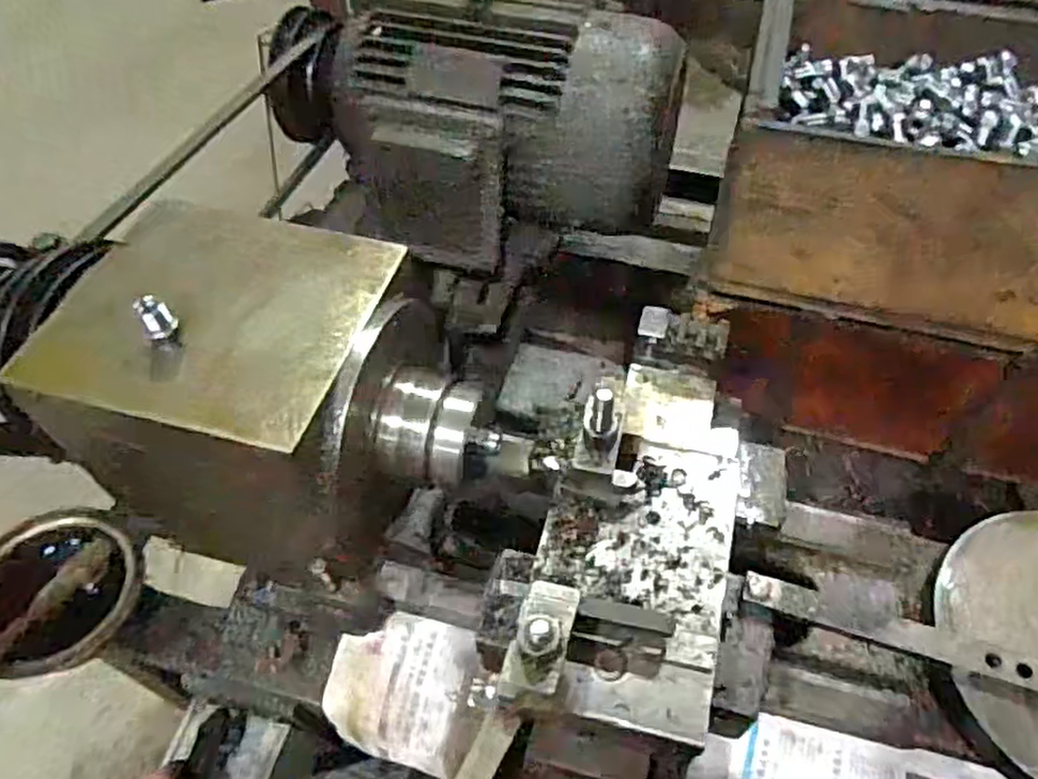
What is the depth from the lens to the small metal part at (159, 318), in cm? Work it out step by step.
Edges: (145, 295), (169, 341)
Real size across the line of sight ≈ 2.8 cm
Size in the image = √((169 − 145)² + (341 − 295)²) = 52 px
Focal length ≈ 740 px
Distance = focal length × real size / size in the image = 740 × 2.8 / 52 = 39.8 cm
